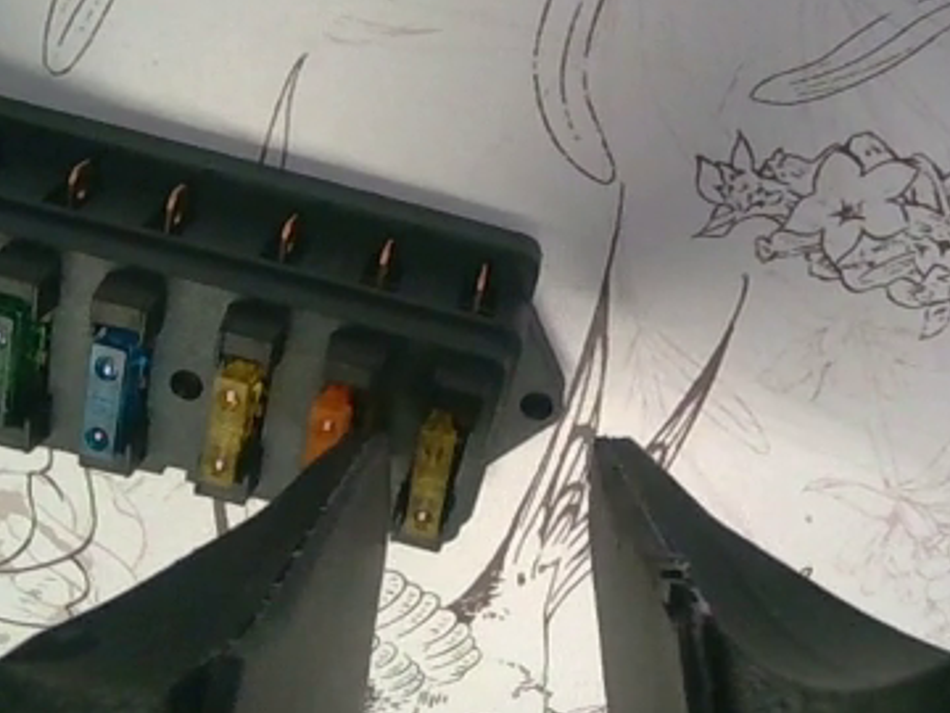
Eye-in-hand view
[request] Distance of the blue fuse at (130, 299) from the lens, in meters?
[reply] The depth is 0.142 m.
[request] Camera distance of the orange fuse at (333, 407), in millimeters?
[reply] 146 mm from the camera.
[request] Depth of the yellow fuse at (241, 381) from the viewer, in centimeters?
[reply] It's 14.4 cm away.
